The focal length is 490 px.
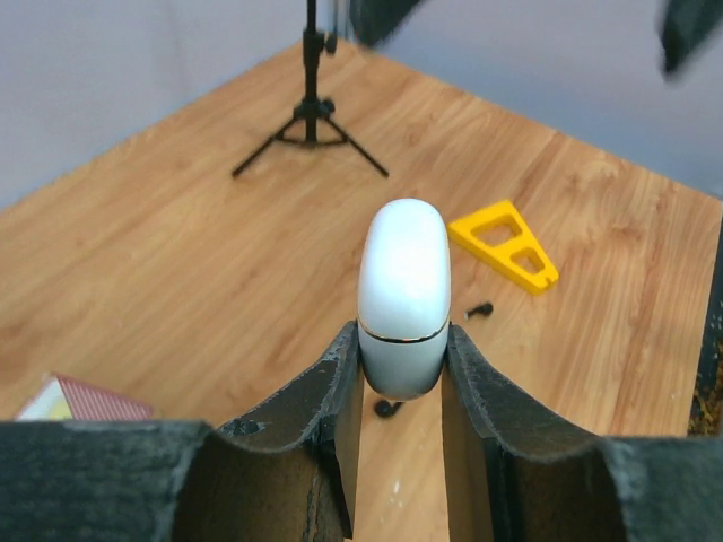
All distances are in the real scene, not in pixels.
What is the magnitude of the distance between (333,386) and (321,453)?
34 mm

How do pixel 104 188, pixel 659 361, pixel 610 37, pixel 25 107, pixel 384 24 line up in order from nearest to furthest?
pixel 384 24 → pixel 659 361 → pixel 25 107 → pixel 104 188 → pixel 610 37

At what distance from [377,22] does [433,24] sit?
2.369 feet

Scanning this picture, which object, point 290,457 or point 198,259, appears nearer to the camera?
point 290,457

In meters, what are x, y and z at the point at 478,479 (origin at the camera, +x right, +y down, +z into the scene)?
(0.017, 0.030, 0.069)

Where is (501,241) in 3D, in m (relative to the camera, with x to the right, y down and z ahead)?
(0.165, -0.035, 0.563)

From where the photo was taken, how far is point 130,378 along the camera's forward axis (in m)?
0.434

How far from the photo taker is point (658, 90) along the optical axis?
65.9 centimetres

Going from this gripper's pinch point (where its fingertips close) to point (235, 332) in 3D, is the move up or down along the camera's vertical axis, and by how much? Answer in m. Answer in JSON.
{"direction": "down", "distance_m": 0.039}

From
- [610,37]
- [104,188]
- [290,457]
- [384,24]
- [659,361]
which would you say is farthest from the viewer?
[610,37]

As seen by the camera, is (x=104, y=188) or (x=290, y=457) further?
(x=104, y=188)

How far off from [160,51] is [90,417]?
443 millimetres

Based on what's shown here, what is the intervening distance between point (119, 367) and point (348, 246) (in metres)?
0.247

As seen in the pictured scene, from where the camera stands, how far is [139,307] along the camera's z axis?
1.573ft

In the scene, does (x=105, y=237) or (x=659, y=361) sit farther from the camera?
(x=105, y=237)

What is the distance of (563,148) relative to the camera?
69.7 cm

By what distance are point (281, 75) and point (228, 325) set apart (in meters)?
0.448

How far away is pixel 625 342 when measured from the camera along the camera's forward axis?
1.596 feet

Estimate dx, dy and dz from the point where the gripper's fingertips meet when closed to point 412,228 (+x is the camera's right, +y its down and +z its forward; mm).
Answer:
(-1, -29, -29)

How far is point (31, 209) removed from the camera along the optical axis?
54.9 cm

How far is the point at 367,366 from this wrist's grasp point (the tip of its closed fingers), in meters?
0.032

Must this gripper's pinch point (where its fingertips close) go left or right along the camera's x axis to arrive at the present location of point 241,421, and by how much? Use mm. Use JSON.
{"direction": "left", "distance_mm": 33}

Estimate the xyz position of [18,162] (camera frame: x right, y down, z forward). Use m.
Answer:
(-0.352, -0.113, 0.539)

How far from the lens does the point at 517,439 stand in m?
0.067

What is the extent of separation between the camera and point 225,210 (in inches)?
22.36

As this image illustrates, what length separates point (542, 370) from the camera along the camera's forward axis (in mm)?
460

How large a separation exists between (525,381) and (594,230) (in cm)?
25.0
